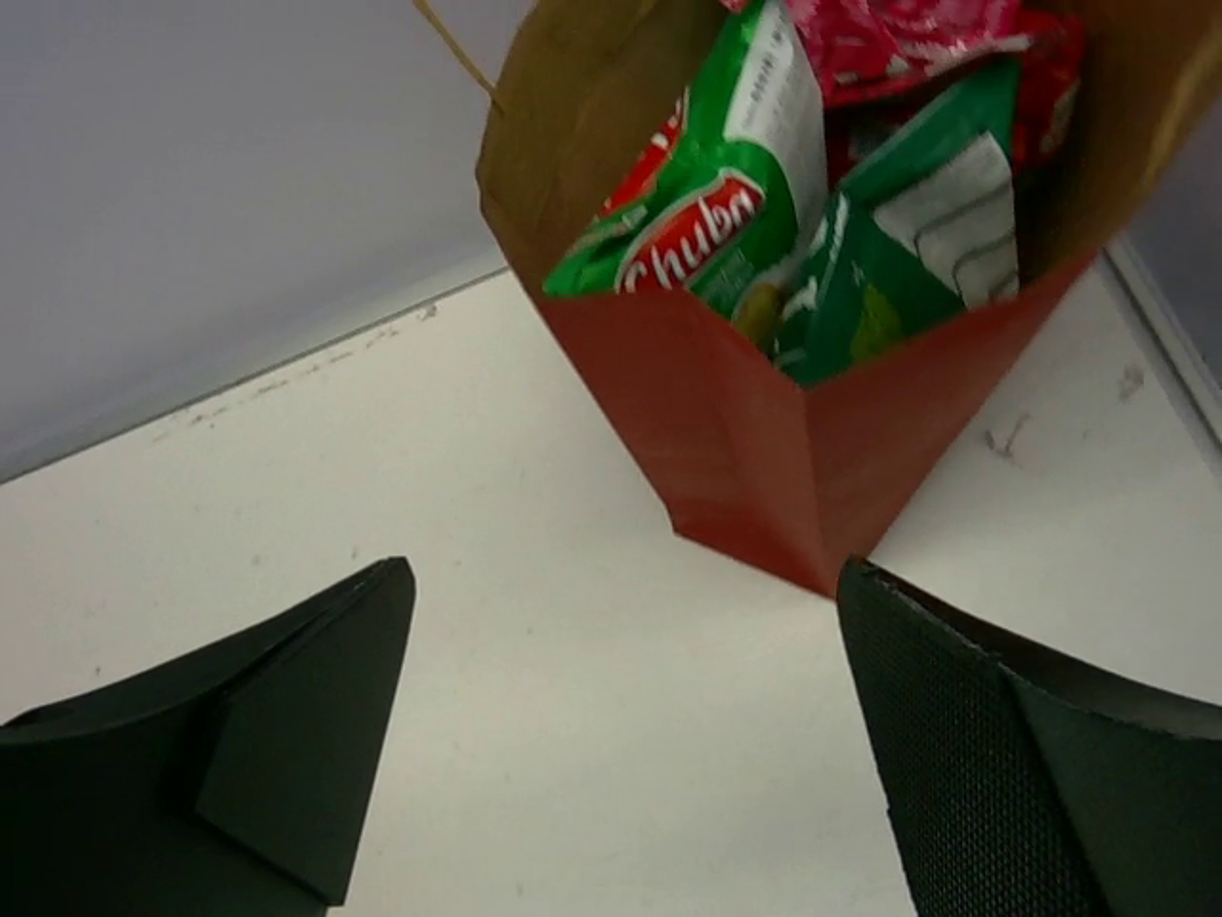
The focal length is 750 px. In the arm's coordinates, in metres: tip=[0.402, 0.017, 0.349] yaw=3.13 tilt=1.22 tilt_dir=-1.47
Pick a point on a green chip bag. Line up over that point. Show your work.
Green chip bag: pixel (715, 211)
Spot straight below the gripper: (791, 671)
Gap right in the image: about 0.008 m, after correcting for the viewing angle (in raw pixels, the point is left of the landing spot)
Gap up in the image: about 0.147 m
Image right, in the arm's axes = (cos(yaw), sin(yaw)) = (cos(3.13), sin(3.13)) = (-1.000, 0.012)
Image up, in the arm's axes = (-sin(yaw), cos(yaw)) = (-0.012, -1.000)
Move = gap right * image right + gap up * image up = 0.008 * (-1.000, 0.012) + 0.147 * (-0.012, -1.000) = (-0.010, -0.147) m
Goal = tip + move = (0.402, 0.017) + (-0.010, -0.147) = (0.392, -0.130) m
Distance to move = sqrt((-0.010)^2 + (-0.147)^2) = 0.147 m
Already lined up (within 0.02 m)? 0.147 >= 0.02, so no
